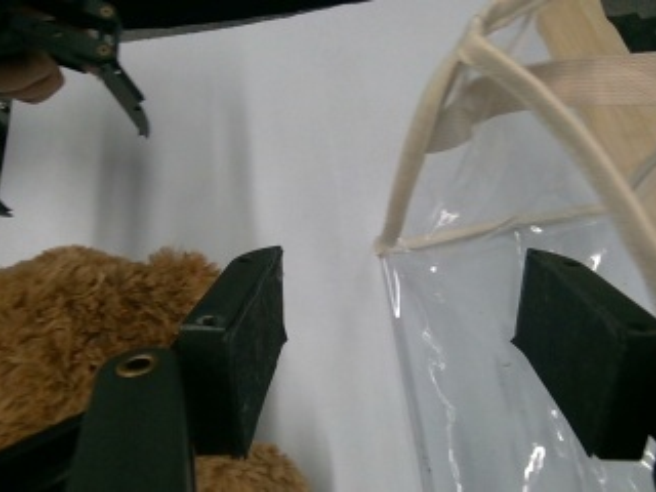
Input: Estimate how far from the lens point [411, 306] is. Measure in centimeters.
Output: 31.7
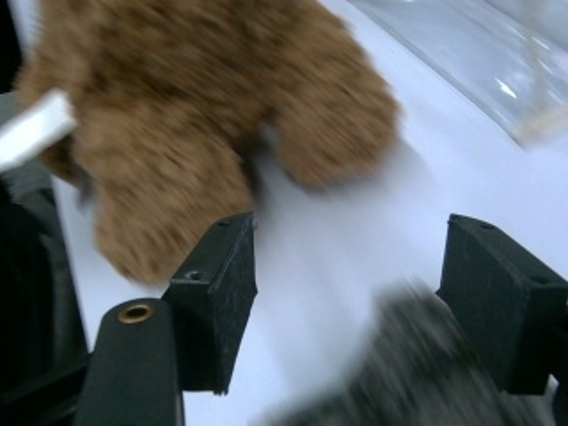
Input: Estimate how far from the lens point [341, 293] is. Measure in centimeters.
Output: 21.2
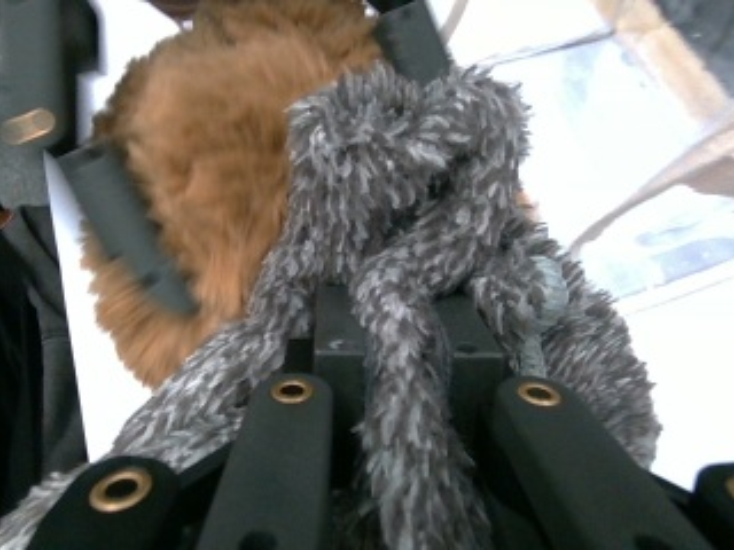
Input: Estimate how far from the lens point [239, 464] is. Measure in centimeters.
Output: 5.8
